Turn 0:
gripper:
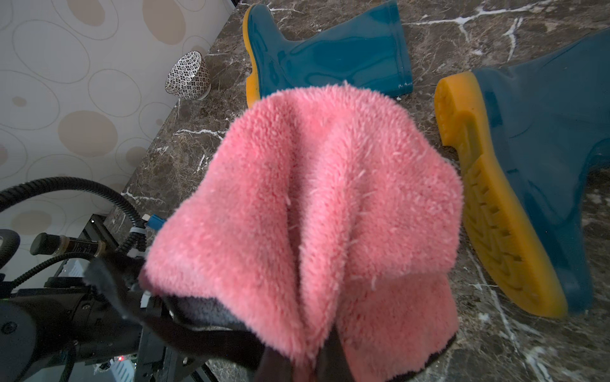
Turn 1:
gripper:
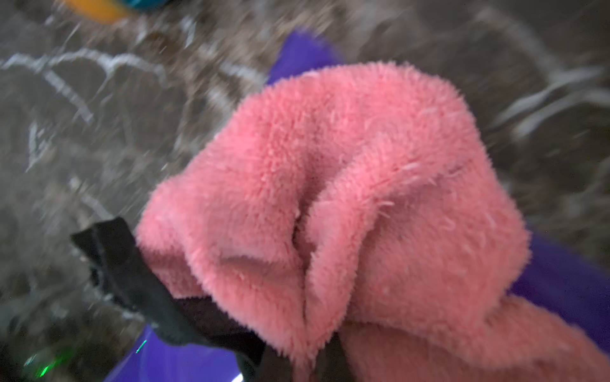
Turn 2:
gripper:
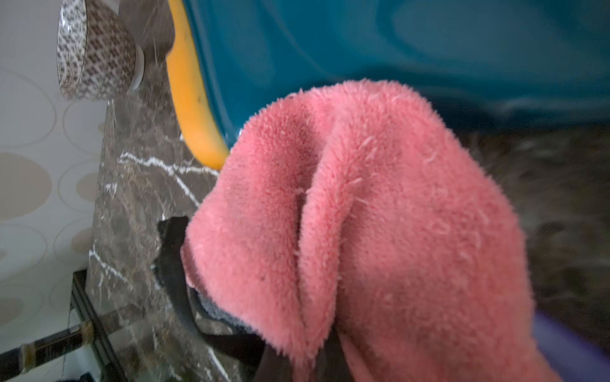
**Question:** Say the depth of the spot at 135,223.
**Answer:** 29 centimetres

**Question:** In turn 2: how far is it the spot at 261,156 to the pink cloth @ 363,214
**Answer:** 4 centimetres

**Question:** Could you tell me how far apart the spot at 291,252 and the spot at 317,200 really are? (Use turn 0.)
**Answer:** 2 centimetres

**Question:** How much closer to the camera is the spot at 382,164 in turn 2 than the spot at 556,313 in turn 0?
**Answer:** 8 centimetres

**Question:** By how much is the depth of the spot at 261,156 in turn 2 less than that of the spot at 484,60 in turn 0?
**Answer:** 22 centimetres

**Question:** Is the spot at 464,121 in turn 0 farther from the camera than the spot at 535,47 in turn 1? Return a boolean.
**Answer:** True

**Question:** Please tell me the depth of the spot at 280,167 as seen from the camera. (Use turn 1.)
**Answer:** 7 centimetres

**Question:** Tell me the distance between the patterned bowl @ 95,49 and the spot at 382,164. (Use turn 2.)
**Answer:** 30 centimetres

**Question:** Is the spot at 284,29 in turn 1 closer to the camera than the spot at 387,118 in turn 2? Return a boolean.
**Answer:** False

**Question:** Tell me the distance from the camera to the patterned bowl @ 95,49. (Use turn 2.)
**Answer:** 21 centimetres

